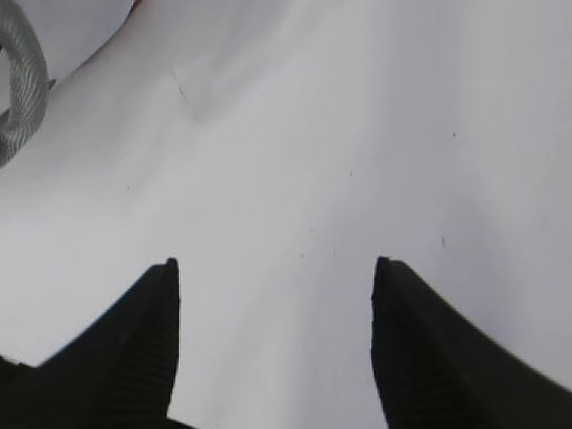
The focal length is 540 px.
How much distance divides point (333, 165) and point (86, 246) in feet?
0.566

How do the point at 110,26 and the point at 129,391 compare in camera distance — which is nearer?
the point at 129,391

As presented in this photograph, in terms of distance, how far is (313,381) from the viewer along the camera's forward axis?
36.7cm

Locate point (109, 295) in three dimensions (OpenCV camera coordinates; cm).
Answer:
(-11.7, 5.3, 36.3)

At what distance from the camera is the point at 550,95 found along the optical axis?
0.362m

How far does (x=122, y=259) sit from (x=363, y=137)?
179 millimetres

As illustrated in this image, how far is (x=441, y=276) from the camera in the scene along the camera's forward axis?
366 millimetres

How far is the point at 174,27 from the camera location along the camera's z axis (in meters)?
0.357

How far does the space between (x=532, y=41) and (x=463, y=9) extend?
0.165 ft

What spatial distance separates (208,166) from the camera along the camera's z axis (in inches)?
14.20

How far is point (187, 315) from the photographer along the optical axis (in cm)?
36.4

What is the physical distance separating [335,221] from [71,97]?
194 millimetres

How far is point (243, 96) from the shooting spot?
1.180ft

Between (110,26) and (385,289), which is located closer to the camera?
(385,289)

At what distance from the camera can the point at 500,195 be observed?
36.4 centimetres

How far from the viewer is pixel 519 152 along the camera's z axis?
14.30 inches

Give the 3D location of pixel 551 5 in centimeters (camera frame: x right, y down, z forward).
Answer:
(17.6, -13.9, 36.0)

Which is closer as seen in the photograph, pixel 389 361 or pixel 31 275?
pixel 389 361

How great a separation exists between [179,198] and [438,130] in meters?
0.178

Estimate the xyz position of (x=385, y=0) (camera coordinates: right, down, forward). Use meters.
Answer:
(0.067, -0.143, 0.359)

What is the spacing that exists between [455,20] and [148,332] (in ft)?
1.094
